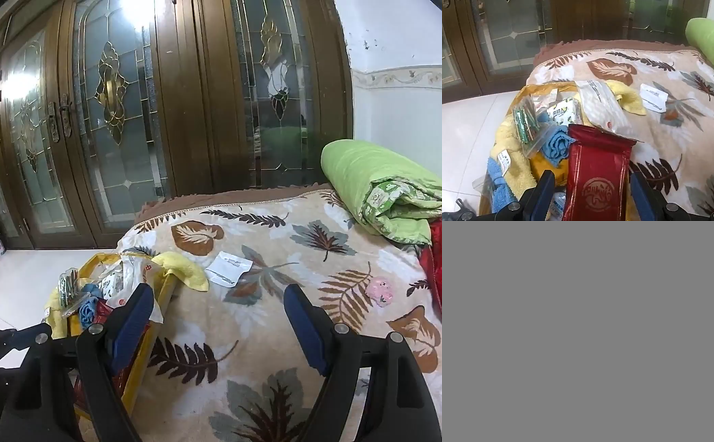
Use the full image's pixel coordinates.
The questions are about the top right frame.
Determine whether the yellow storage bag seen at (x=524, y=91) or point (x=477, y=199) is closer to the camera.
The yellow storage bag seen at (x=524, y=91).
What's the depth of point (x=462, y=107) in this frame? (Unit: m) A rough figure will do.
Around 1.12 m.
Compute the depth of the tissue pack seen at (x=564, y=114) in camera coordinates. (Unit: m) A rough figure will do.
Around 0.24 m.
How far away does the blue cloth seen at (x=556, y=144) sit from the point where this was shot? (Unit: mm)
Around 194 mm.
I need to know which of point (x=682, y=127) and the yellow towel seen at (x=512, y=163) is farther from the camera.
Point (x=682, y=127).
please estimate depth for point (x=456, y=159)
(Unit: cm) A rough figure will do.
Around 76 cm.
